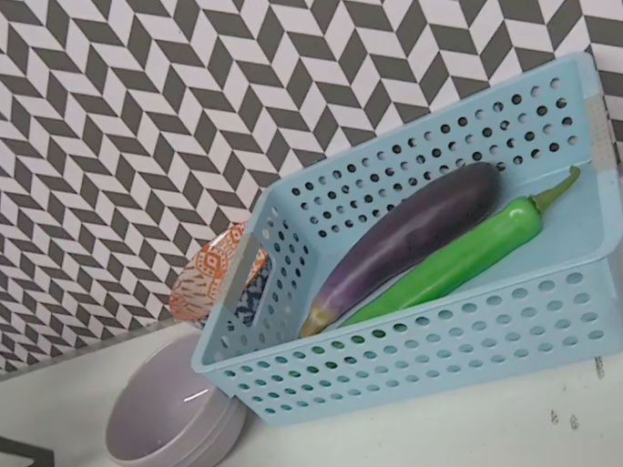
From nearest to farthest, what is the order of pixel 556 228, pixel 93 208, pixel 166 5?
pixel 556 228, pixel 166 5, pixel 93 208

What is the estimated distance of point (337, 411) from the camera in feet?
1.40

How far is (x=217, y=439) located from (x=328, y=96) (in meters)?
0.27

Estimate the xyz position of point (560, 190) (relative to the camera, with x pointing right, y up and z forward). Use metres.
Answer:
(0.186, 0.027, 0.446)

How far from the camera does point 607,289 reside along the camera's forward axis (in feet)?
1.05

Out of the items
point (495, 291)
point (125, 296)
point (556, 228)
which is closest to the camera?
point (495, 291)

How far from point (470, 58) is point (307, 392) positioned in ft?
0.85

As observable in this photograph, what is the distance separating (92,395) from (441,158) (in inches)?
16.46

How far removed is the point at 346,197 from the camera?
543 millimetres

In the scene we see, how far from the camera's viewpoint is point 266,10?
1.572 ft

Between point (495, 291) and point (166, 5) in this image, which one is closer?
point (495, 291)

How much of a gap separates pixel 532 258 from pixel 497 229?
0.101ft

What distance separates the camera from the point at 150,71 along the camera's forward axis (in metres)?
0.53

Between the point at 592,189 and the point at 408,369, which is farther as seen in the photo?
the point at 592,189

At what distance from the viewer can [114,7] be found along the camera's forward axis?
503 mm

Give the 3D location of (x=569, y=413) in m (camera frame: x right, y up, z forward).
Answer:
(0.151, -0.098, 0.336)

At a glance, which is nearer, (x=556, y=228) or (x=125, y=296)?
(x=556, y=228)

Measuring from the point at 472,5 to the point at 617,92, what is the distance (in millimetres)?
123

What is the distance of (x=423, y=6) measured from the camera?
0.45m

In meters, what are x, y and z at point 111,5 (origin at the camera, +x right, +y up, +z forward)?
(-0.149, 0.159, 0.503)

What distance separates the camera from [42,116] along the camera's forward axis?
1.912 feet

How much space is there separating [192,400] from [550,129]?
35.1 cm

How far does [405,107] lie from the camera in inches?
19.61
